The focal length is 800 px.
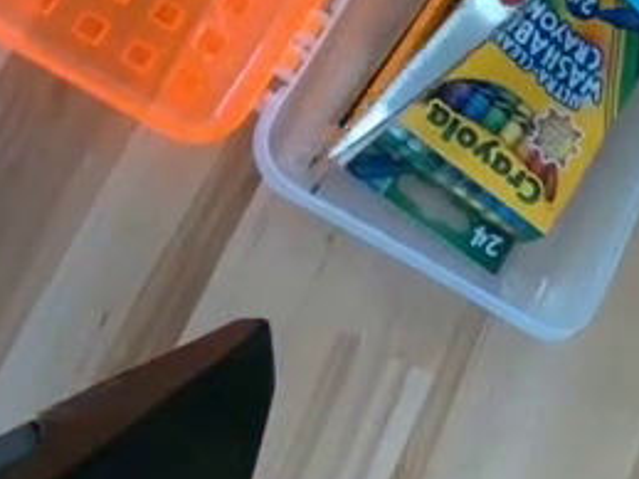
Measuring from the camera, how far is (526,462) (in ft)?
0.993

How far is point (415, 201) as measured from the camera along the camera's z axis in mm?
296

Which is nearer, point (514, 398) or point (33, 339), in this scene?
point (33, 339)

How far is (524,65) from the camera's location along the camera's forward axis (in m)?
0.279

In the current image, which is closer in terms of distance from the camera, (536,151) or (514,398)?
(536,151)

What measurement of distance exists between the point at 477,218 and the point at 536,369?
6.5 cm

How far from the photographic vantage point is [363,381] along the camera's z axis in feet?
0.971

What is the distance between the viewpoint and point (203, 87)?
29.4 centimetres

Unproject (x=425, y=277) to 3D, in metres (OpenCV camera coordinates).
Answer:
(0.040, 0.014, 0.303)

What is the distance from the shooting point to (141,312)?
0.941 ft

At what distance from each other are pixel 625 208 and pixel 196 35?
0.169 meters

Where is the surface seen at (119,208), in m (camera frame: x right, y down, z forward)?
(-0.064, -0.010, 0.289)

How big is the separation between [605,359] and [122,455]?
0.887ft

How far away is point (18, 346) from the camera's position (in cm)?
28.1

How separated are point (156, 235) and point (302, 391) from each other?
0.073 m

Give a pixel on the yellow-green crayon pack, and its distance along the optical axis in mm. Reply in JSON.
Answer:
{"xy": [507, 107], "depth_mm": 276}

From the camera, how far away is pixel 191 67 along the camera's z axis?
0.966 feet
